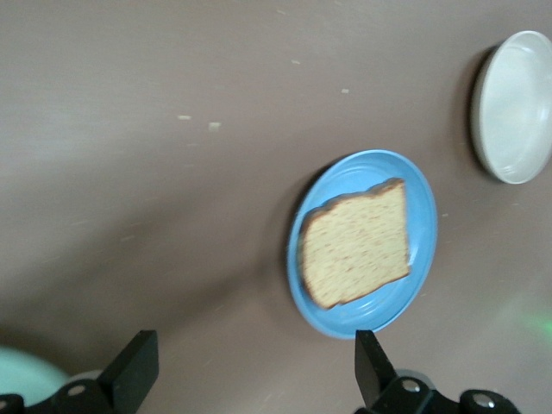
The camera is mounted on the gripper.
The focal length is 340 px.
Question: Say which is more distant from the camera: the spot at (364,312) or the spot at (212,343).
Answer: The spot at (364,312)

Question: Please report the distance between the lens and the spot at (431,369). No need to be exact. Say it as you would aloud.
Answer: Four hundred eighty-seven millimetres

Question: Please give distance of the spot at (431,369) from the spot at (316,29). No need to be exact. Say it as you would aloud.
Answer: Four hundred seventy-nine millimetres

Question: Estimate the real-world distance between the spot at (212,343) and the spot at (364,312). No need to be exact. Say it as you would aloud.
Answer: One hundred eighty-two millimetres

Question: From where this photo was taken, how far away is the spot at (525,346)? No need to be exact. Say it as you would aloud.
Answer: Six hundred twenty-nine millimetres

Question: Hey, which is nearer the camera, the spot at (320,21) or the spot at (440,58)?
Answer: The spot at (320,21)

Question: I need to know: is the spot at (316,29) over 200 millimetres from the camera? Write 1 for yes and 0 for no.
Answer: 1

